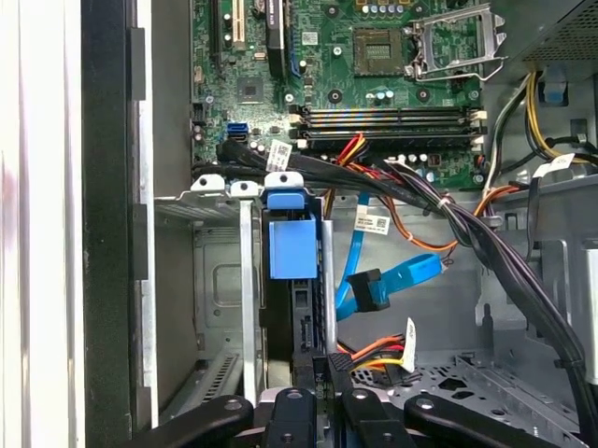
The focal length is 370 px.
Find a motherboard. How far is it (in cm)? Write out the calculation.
Position in the image: (304, 74)
Endpoints: (193, 94), (479, 94)
Size in pixels = 479 - 193 = 286 px
Actual size: about 24.1 cm
Depth = focal length * actual size / size in pixels = 370 * 24.1 / 286 = 31.2 cm
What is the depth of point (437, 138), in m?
0.287
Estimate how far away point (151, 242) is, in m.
0.157
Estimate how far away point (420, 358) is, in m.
0.320
